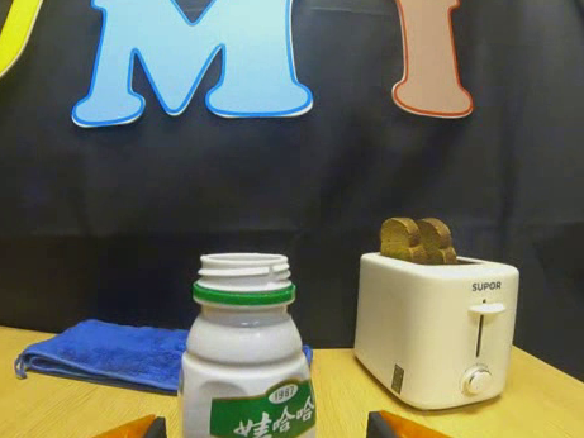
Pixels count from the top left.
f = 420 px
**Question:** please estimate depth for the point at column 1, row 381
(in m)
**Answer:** 0.332

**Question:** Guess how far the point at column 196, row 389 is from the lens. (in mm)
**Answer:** 131

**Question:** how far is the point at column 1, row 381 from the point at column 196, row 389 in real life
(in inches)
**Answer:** 14.9

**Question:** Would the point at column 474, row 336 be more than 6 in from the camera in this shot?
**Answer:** Yes.

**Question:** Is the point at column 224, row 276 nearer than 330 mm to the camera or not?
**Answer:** Yes.

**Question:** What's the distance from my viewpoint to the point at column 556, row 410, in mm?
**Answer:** 311

